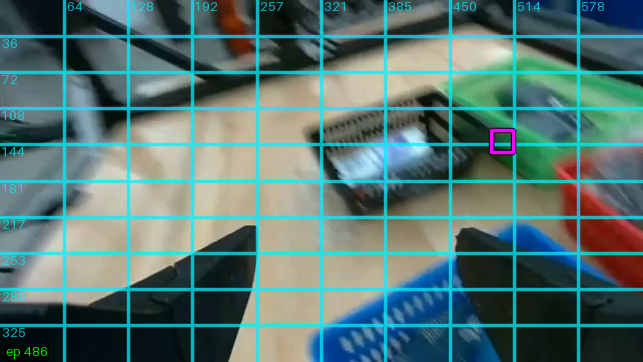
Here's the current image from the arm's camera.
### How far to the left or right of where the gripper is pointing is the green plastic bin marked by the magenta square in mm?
161 to the right

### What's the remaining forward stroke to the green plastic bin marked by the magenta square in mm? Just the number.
207

